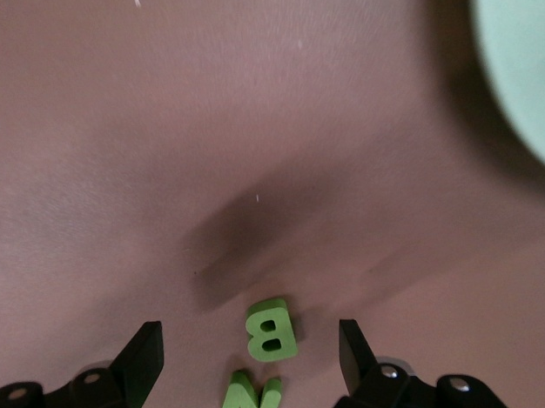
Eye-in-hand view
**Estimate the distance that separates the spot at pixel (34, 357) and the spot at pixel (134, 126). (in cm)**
approximately 13.7 centimeters

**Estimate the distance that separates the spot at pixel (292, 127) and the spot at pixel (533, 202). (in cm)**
approximately 12.1 centimeters

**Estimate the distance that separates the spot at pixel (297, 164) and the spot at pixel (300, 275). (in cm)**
approximately 5.6 centimeters

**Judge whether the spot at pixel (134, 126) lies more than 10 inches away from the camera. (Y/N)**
N

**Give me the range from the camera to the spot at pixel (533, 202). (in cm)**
approximately 15.9 centimeters

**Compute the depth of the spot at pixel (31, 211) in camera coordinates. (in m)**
approximately 0.154 meters

